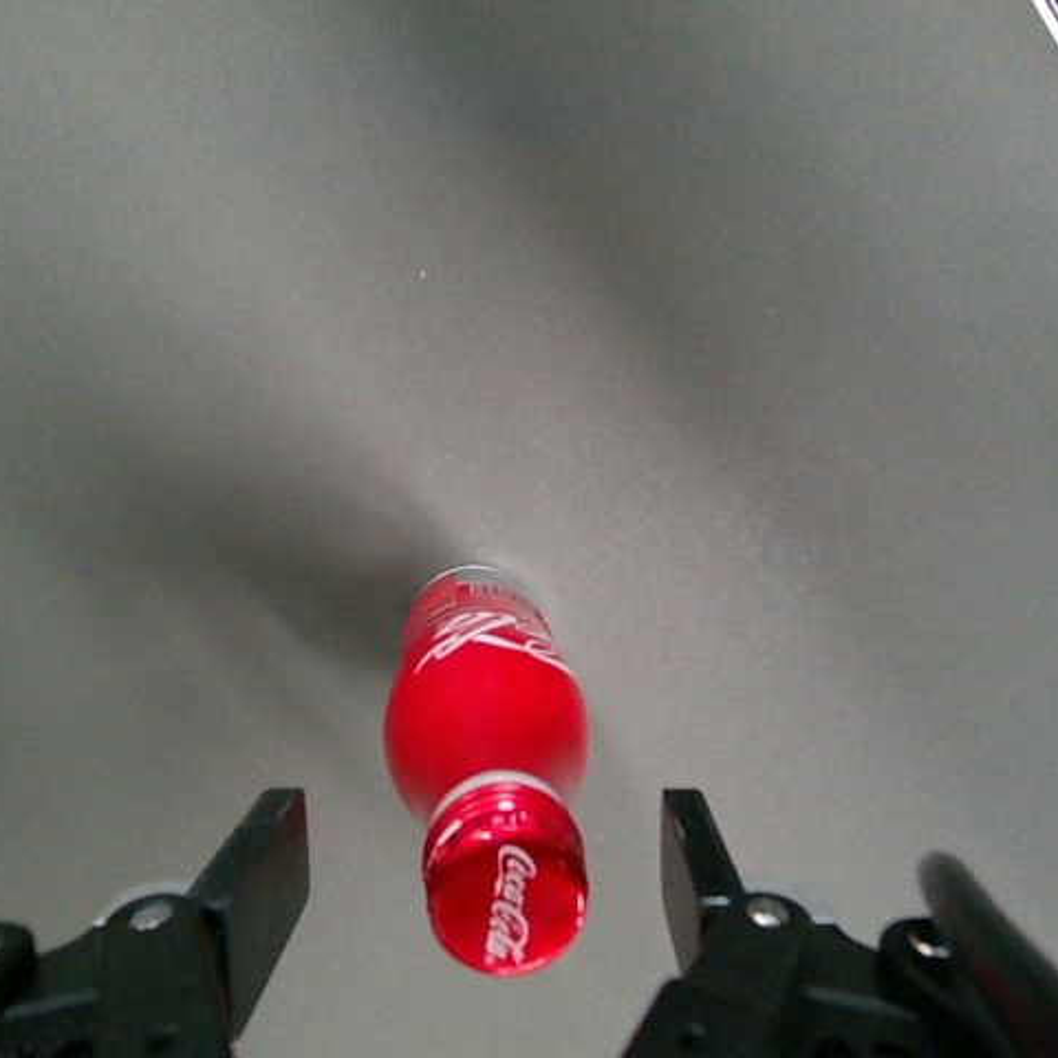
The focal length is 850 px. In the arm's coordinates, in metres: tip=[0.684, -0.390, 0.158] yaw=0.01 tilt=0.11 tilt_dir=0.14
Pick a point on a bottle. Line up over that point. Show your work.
Bottle: pixel (483, 721)
Spot straight below the gripper: (472, 821)
Offset right in the picture ≈ 0.004 m
Offset up in the picture ≈ 0.011 m
Picture right, in the arm's axes = (cos(yaw), sin(yaw)) = (cos(0.01), sin(0.01)) = (1.000, 0.010)
Picture up, in the arm's axes = (-sin(yaw), cos(yaw)) = (-0.010, 1.000)
Move = offset right · picture right + offset up · picture up = 0.004 · (1.000, 0.010) + 0.011 · (-0.010, 1.000) = (0.004, 0.011) m
Target = tip + move = (0.684, -0.390) + (0.004, 0.011) = (0.688, -0.379) m
Length of the move = √(0.004² + 0.011²) = 0.012 m
Lined up already (within 0.02 m)? 0.012 < 0.02, so yes
